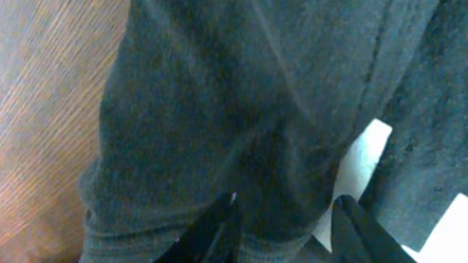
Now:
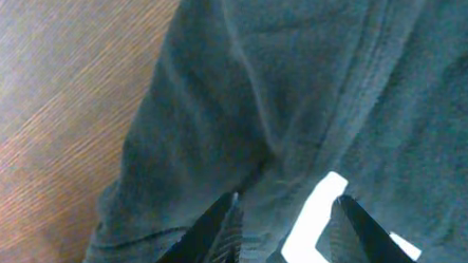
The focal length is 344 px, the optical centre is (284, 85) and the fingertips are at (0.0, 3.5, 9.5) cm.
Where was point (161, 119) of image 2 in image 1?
[146, 71]
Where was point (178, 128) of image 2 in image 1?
[169, 80]
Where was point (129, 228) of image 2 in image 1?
[123, 215]
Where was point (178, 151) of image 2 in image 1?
[173, 111]
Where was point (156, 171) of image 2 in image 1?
[147, 140]
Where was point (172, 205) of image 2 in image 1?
[173, 180]
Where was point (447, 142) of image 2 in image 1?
out of view
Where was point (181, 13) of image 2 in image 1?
out of view
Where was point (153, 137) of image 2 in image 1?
[138, 97]
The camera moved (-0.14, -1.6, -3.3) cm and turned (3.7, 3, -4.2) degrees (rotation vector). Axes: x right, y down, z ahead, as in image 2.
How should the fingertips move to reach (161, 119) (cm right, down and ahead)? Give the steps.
Same point in image 1: (146, 71)
Lens distortion: small
With the camera's turn undone = (146, 71) rotated by (-3.7, -3, 4.2) degrees = (125, 82)
Shift in y = 82 - 119 = -37 px
Pixels from centre = 82 - 85 = -3 px
Depth = (focal length · move down - pixels from centre · move ahead) / shift = (344 · (-1.6) - (-3) · (-3.3)) / (-37) = (-550.4 - 9.9) / (-37) = -560.3 / (-37) = 15.1 cm
Right of the camera = (x - centre x) · depth / focal length = (161 - 284) · 15.1 / 344 = -5.4 cm
Down from the camera = (y - centre y) · depth / focal length = (119 - 85) · 15.1 / 344 = 1.5 cm
From the fingertips = (right, down, depth) - fingertips = (-5.4, 1.5, 15.1) - (0.0, 3.5, 9.5) = (-5.4, -2.0, 5.6) cm
Is that point where the fingertips would close? no
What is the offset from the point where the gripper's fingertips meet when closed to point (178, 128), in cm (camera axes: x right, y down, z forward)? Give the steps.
Same point in image 1: (169, 80)
Lens distortion: small
With the camera's turn undone = (169, 80) rotated by (-3.7, -3, 4.2) degrees = (148, 93)
Shift in y = 93 - 128 = -35 px
Pixels from centre = 93 - 85 = 8 px
Depth = (focal length · move down - pixels from centre · move ahead) / shift = (344 · (-1.6) - 8 · (-3.3)) / (-35) = (-550.4 - (-26.4)) / (-35) = -524 / (-35) = 15.0 cm
Right of the camera = (x - centre x) · depth / focal length = (178 - 284) · 15.0 / 344 = -4.6 cm
Down from the camera = (y - centre y) · depth / focal length = (128 - 85) · 15.0 / 344 = 1.9 cm
From the fingertips = (right, down, depth) - fingertips = (-4.6, 1.9, 15.0) - (0.0, 3.5, 9.5) = (-4.6, -1.6, 5.5) cm
Is that point where the fingertips would close? no
